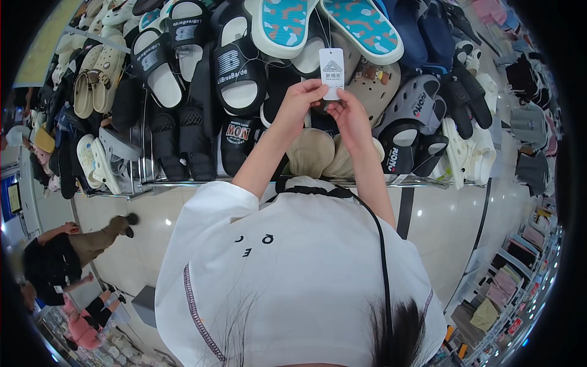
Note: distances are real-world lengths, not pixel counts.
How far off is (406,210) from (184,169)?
1606mm

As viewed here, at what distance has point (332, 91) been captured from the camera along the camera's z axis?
28.7cm

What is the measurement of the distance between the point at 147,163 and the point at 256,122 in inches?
19.23

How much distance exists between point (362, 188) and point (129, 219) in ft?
6.63

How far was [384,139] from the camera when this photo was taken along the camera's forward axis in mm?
456

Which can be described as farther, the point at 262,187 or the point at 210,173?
the point at 210,173

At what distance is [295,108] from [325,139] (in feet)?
0.37

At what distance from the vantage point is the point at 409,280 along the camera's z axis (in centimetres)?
18.4

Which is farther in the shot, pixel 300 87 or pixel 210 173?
pixel 210 173

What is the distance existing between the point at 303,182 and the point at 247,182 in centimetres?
15.6

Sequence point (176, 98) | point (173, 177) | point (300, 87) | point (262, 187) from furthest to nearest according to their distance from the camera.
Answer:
point (173, 177) → point (176, 98) → point (262, 187) → point (300, 87)

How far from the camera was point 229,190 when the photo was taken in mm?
314

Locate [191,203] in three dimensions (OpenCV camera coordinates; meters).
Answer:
(-0.151, 0.032, 0.284)

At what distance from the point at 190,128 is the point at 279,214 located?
0.42 meters

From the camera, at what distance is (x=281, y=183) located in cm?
44.6

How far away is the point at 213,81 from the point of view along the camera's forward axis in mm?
360

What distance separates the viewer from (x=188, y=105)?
0.51 meters

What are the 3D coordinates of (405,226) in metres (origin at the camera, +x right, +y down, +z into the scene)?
(1.065, 0.363, 1.350)

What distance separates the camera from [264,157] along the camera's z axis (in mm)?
308

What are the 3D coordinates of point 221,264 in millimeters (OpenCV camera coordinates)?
(-62, 81, 173)

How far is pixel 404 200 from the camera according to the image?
1.34 meters

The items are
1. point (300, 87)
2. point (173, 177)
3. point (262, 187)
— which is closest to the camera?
point (300, 87)
